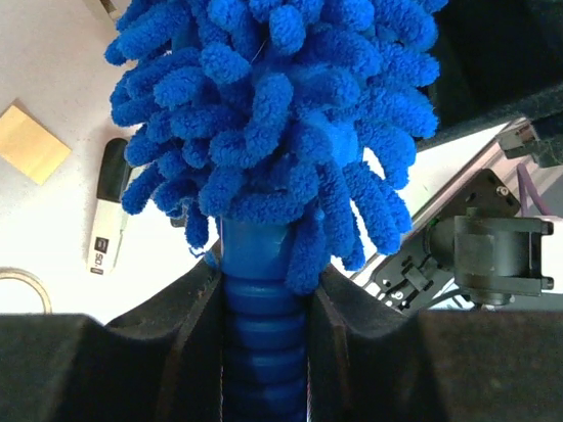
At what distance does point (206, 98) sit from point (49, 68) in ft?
1.41

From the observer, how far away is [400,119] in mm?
100

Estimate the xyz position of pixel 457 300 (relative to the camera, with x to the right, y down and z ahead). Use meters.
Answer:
(0.206, 0.106, 0.481)

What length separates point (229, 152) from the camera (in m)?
0.09

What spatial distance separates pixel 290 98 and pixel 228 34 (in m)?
0.02

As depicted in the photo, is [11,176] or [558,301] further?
[558,301]

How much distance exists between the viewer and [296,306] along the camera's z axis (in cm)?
11.0

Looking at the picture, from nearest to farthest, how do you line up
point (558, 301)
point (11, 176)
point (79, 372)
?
1. point (79, 372)
2. point (11, 176)
3. point (558, 301)

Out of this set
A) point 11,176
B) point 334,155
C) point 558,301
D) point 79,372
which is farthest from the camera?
point 558,301

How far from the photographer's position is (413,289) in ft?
1.58

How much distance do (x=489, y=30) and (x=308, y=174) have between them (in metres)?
0.06

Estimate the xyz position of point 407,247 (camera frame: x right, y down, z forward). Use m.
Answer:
(0.150, 0.043, 0.482)

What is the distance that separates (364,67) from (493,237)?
325mm

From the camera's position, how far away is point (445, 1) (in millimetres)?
95

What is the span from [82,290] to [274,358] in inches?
15.73

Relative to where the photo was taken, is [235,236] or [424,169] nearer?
[235,236]

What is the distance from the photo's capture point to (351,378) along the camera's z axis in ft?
0.20

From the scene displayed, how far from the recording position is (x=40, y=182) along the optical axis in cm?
42.8

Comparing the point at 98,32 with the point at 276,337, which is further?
the point at 98,32

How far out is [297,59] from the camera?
93mm

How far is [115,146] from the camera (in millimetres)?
385

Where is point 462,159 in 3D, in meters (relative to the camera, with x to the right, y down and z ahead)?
(0.221, -0.063, 0.496)
